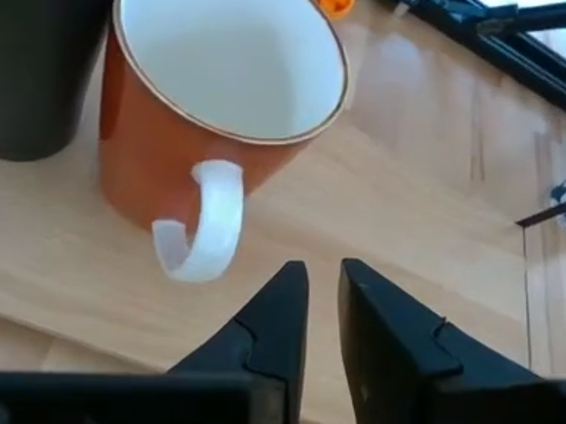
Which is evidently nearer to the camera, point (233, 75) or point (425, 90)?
point (233, 75)

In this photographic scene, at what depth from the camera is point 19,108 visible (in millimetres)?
194

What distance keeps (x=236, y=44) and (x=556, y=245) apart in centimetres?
42.8

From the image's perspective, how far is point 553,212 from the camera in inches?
14.85

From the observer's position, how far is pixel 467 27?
21.52 inches

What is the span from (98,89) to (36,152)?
63mm

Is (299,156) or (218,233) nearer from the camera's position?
(218,233)

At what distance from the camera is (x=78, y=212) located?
9.61 inches

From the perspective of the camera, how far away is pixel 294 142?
0.169 metres

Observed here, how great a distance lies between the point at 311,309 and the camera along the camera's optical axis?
0.284 metres

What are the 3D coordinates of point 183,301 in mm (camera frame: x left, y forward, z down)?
(52, 252, 47)

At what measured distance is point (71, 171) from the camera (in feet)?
0.821

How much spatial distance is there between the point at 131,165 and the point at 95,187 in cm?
6.9

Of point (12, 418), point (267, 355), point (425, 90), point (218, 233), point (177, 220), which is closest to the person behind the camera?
point (12, 418)

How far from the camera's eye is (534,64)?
0.591m

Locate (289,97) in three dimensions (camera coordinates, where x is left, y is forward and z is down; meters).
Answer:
(-0.003, 0.201, -0.048)

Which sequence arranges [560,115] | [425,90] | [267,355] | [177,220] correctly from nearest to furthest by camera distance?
1. [267,355]
2. [177,220]
3. [425,90]
4. [560,115]

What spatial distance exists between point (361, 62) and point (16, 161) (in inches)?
13.26

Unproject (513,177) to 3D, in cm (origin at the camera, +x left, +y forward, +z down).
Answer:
(-24.4, 50.5, -3.7)

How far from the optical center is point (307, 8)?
0.668ft

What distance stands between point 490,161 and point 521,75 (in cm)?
16.7

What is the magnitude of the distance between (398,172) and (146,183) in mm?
217
